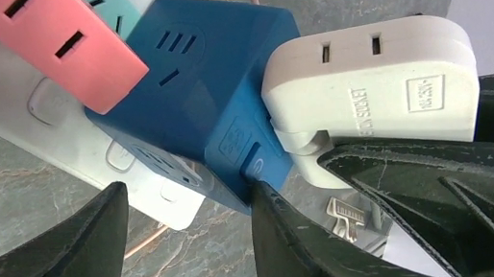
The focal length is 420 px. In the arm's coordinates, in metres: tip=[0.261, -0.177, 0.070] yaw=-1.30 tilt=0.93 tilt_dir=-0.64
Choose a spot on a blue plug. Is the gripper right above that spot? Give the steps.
Blue plug: at (189, 120)
Where the gripper would land: (183, 190)
Offset right in the picture ≈ -0.009 m
Offset up in the picture ≈ 0.032 m
Picture right, in the arm's axes = (cos(yaw), sin(yaw)) = (cos(-1.30), sin(-1.30)) = (0.267, -0.964)
Picture up, in the arm's axes = (-sin(yaw), cos(yaw)) = (0.964, 0.267)
Move = offset right · picture right + offset up · picture up = -0.009 · (0.267, -0.964) + 0.032 · (0.964, 0.267) = (0.028, 0.017) m
Target = tip + move = (0.261, -0.177) + (0.028, 0.017) = (0.289, -0.160) m
Distance to move = √(0.028² + 0.017²) = 0.033 m
Lined up (within 0.02 m)? 0.033 ≥ 0.02, so no
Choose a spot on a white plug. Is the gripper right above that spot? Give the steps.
White plug: at (376, 80)
Where the gripper would land: (183, 190)
Offset right in the picture ≈ 0.014 m
Offset up in the picture ≈ 0.047 m
Picture right, in the arm's axes = (cos(yaw), sin(yaw)) = (cos(-1.30), sin(-1.30)) = (0.267, -0.964)
Picture up, in the arm's axes = (-sin(yaw), cos(yaw)) = (0.964, 0.267)
Move = offset right · picture right + offset up · picture up = 0.014 · (0.267, -0.964) + 0.047 · (0.964, 0.267) = (0.049, -0.001) m
Target = tip + move = (0.261, -0.177) + (0.049, -0.001) = (0.310, -0.178) m
Distance to move = √(0.049² + (-0.001)²) = 0.049 m
Lined up (within 0.02 m)? 0.049 ≥ 0.02, so no
